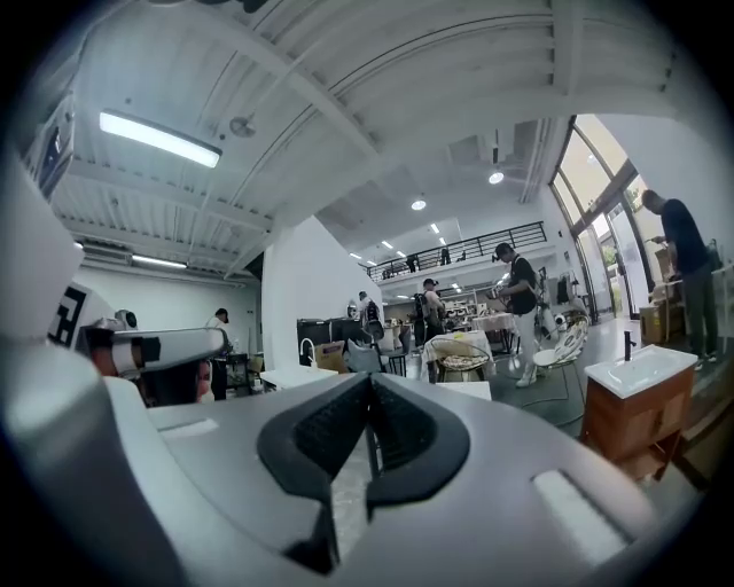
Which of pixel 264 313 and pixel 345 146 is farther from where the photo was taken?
pixel 264 313

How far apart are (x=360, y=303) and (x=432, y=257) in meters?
4.156

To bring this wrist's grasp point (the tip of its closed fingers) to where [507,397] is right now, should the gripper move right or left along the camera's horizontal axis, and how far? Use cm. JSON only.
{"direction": "right", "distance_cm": 136.4}

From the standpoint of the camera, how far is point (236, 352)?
2472 mm

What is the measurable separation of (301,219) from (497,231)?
6.931 metres

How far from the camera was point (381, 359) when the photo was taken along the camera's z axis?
2041 mm

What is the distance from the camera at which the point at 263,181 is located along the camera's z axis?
5.318 feet

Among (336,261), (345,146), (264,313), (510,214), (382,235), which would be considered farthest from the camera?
(382,235)

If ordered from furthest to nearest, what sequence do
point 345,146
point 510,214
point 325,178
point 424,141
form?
1. point 510,214
2. point 325,178
3. point 345,146
4. point 424,141

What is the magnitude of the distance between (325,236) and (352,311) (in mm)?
1953

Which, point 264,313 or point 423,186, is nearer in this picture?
point 264,313

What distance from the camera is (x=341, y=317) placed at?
151.80 inches

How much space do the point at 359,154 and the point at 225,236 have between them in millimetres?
2727

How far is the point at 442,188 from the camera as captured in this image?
18.968 ft

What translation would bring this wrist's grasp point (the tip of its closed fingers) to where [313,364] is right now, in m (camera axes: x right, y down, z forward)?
(-0.585, 0.716, 1.509)

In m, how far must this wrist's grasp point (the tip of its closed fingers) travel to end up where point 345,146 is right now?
1.899

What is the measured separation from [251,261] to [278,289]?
202.3 cm

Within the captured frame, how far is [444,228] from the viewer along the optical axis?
7.393 metres

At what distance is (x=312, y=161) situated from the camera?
148.7 cm

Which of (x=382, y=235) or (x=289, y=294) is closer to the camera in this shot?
(x=289, y=294)

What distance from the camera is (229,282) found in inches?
152.53

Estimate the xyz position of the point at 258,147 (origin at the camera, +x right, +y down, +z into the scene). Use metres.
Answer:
(-1.081, -1.345, 1.190)

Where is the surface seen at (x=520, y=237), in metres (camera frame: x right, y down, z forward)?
(5.456, -1.859, 5.084)

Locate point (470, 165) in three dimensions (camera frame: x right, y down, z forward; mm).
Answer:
(3285, -4090, 4572)

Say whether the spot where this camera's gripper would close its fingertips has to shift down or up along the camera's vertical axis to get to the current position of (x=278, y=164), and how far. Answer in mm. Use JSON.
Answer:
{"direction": "up", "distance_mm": 1348}

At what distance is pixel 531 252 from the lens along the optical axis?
462.2 cm

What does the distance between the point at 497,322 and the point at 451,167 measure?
204.44 inches
